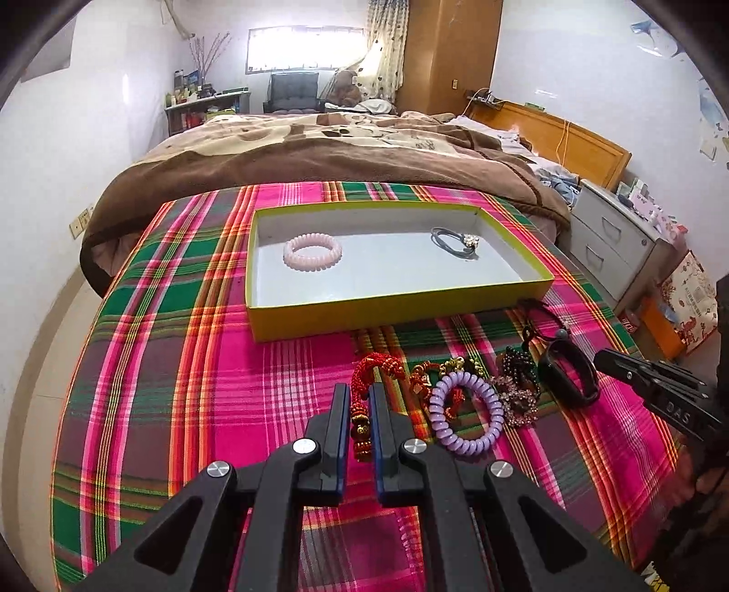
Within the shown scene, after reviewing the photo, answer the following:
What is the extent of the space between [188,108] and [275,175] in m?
2.281

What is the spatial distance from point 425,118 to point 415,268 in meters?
1.582

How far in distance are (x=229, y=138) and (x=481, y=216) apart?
32.73 inches

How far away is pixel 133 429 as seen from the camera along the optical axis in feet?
0.410

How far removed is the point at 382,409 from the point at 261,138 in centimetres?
101.8

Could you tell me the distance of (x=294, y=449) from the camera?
74 millimetres

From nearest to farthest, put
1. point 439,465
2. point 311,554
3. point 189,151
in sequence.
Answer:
point 439,465 → point 311,554 → point 189,151

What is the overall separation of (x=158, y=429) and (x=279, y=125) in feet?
4.242

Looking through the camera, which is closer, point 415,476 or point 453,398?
point 415,476

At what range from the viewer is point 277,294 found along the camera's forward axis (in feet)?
0.724

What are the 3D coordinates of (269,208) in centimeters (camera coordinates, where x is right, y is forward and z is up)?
(-9.5, 26.1, 11.3)

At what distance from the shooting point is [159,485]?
0.352 ft

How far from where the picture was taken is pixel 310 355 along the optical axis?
0.185m

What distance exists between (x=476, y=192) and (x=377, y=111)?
230.0cm

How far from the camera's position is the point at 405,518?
0.119 m

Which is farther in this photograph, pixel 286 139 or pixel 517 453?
pixel 286 139

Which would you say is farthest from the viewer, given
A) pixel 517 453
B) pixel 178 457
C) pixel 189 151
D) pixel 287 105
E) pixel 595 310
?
pixel 287 105

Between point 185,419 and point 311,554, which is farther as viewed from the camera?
point 185,419

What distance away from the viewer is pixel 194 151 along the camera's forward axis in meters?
0.612

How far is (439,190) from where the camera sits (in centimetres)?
43.6

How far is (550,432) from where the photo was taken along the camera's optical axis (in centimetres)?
15.6

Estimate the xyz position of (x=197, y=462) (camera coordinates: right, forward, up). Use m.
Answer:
(-0.093, 0.124, -0.082)

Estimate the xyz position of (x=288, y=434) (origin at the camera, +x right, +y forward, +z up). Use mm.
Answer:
(-42, 146, -66)
